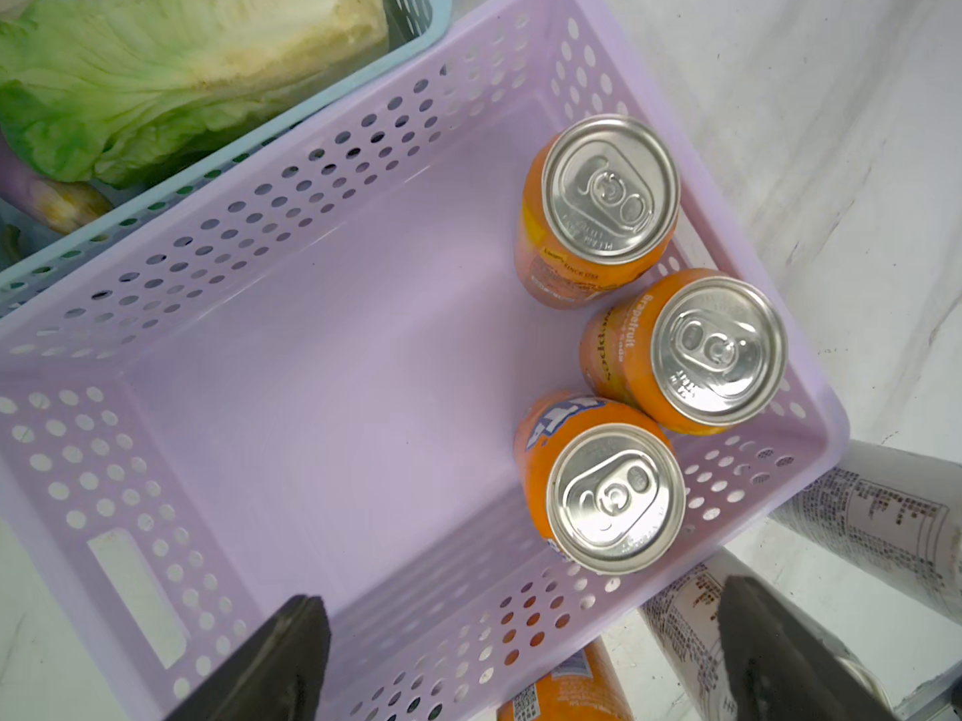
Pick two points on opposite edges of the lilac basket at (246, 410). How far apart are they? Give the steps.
True span ≈ 33.5 cm
Opposite edges: (75, 626), (725, 205)
Span in the image = √((725 − 75)² + (626 − 205)²) = 774 px
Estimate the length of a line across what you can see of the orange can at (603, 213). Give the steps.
True span ≈ 5.9 cm
Opposite edges: (523, 202), (674, 224)
Span in the image = √((674 − 523)² + (224 − 202)²) = 153 px
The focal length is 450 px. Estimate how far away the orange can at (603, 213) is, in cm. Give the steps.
Distance from the camera = focal length × true span / span in the image = 450 × 5.9 / 153 = 17.4 cm
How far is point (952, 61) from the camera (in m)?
0.285
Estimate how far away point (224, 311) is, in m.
0.269
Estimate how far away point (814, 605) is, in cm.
29.4
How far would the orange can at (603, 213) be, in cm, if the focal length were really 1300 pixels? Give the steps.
Distance from the camera = focal length × true span / span in the image = 1300 × 5.9 / 153 = 50.1 cm
